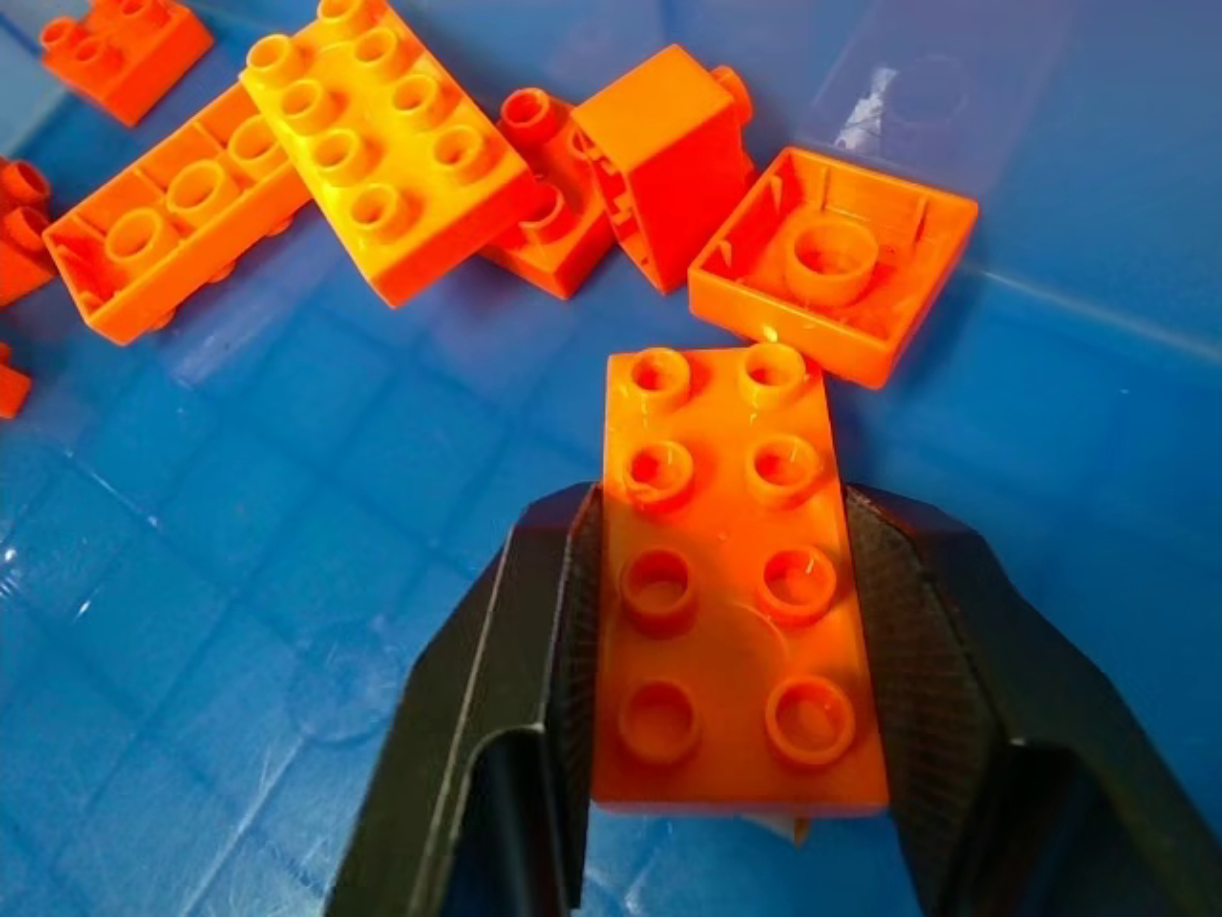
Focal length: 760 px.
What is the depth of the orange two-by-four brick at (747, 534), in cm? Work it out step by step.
Real size ≈ 6.1 cm
Edge pixels: (739, 810), (754, 344)
Size in the image = √((754 - 739)² + (810 - 344)²) = 466 px
Depth = focal length × real size / size in the image = 760 × 6.1 / 466 = 9.9 cm
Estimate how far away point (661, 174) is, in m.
0.108
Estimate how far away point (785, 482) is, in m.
0.100
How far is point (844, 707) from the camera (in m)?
0.080
